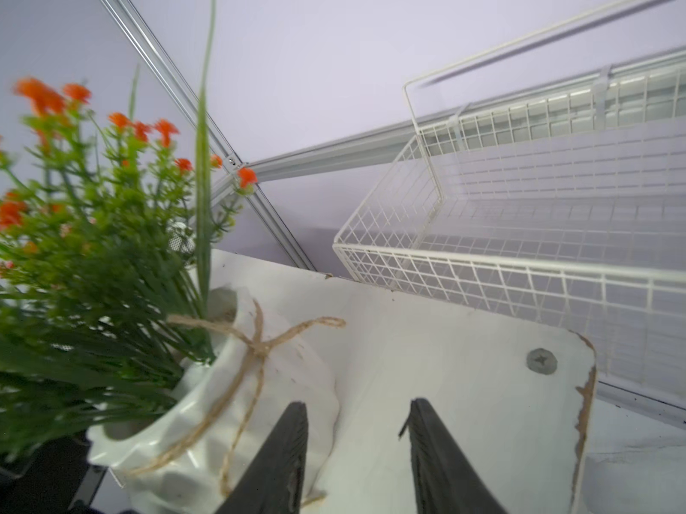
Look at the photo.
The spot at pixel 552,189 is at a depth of 10.3in.
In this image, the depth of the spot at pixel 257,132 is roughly 20.4in.
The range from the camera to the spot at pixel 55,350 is 4.4in.
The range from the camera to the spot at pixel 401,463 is 5.2in.
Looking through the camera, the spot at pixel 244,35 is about 15.1in away.
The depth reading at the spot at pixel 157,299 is 5.0in.
